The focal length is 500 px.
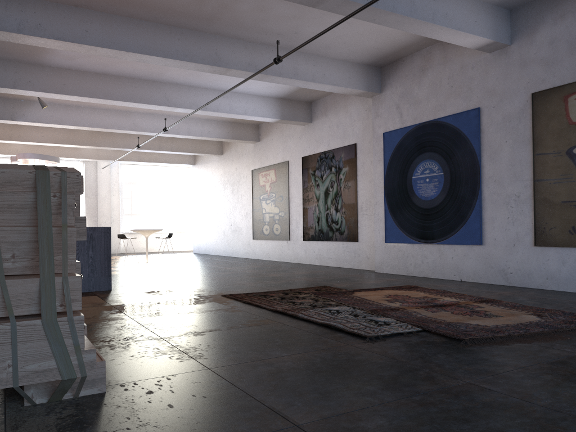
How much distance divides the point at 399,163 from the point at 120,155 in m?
12.4

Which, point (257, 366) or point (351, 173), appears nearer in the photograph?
point (257, 366)

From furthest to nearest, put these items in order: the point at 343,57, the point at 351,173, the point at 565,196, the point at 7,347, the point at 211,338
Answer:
1. the point at 351,173
2. the point at 343,57
3. the point at 565,196
4. the point at 211,338
5. the point at 7,347

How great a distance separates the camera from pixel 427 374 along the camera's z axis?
2.95 m

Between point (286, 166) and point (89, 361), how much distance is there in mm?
11089

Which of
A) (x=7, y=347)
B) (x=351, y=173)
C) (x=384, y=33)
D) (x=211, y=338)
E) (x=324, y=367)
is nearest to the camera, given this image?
(x=7, y=347)

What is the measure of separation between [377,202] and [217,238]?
29.9 ft

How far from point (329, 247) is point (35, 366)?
941cm

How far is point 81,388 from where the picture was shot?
2669mm

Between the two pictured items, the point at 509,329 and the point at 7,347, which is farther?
the point at 509,329

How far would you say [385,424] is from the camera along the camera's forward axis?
2.21 metres

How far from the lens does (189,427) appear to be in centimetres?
221

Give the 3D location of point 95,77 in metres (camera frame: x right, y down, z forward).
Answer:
(-4.13, -2.89, 9.63)

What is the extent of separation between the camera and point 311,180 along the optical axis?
12.2 meters

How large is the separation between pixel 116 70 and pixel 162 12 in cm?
295

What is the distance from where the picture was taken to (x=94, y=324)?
15.6 ft

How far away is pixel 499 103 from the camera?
7337mm

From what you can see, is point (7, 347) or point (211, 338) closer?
point (7, 347)

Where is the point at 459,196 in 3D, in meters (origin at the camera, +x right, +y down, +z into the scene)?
(2.41, -0.50, 8.00)

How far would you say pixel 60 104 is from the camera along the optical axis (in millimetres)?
11926

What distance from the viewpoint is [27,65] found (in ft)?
29.6

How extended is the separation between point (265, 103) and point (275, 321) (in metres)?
7.80

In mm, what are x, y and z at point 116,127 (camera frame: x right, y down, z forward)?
(-4867, -2500, 12589)
